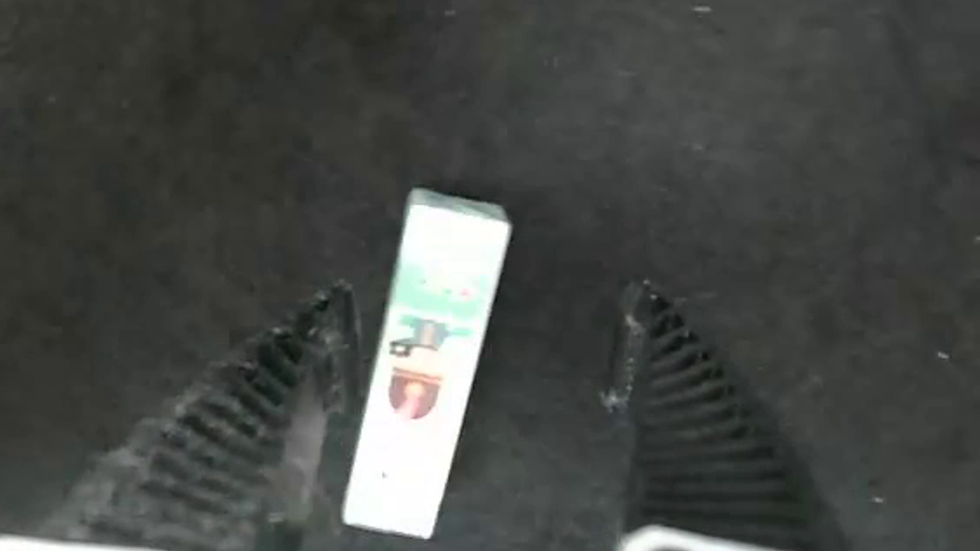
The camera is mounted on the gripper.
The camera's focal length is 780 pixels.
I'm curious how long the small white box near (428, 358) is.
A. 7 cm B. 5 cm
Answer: A. 7 cm
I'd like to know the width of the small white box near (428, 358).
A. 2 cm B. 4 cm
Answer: A. 2 cm
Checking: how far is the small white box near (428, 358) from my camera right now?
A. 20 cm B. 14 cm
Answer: B. 14 cm
